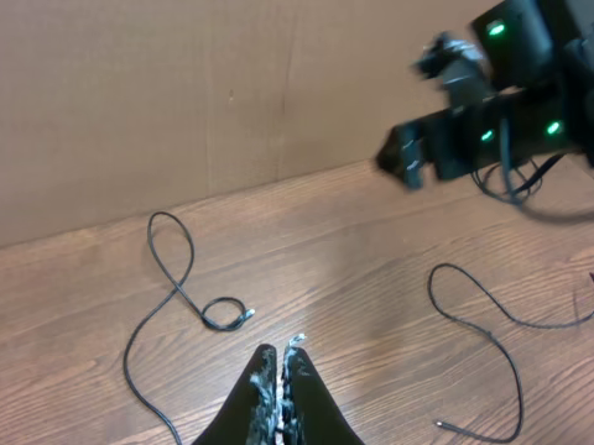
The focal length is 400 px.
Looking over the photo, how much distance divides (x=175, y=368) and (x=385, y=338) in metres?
0.337

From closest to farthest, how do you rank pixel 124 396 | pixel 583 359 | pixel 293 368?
pixel 293 368 < pixel 124 396 < pixel 583 359

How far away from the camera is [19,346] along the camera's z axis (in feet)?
1.920

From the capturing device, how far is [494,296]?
0.743 metres

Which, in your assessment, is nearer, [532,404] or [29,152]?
[29,152]

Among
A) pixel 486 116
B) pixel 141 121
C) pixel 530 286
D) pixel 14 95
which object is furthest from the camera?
pixel 530 286

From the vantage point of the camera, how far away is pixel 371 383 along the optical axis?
2.024 ft

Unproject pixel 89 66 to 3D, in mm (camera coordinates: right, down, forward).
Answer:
(-275, -208, 523)

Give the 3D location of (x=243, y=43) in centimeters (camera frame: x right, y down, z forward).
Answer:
(-8.0, -26.4, 59.2)

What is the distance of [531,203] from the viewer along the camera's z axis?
90.7 centimetres

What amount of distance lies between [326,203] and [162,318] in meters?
0.389

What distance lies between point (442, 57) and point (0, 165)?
0.608 metres

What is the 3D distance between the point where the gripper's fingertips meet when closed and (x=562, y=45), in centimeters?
30.1

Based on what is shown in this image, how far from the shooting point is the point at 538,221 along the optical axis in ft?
2.868

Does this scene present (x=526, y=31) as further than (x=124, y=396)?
No

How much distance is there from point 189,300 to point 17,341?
259 millimetres

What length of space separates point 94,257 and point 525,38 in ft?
2.247

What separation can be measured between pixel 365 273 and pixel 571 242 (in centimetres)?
46.3

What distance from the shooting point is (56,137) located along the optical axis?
578mm

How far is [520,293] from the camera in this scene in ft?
2.472

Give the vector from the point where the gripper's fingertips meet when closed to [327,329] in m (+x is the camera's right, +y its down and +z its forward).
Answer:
(0.053, 0.142, 0.568)

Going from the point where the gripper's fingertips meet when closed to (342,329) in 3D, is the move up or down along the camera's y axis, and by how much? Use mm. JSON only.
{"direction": "down", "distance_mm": 143}

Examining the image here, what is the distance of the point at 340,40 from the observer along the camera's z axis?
2.153ft

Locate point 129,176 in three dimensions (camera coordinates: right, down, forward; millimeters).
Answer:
(-290, -80, 686)

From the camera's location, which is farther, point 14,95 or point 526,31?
point 14,95

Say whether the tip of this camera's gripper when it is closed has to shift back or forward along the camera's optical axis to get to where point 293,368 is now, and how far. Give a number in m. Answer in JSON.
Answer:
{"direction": "back", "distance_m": 0.017}

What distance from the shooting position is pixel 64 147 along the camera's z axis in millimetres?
597
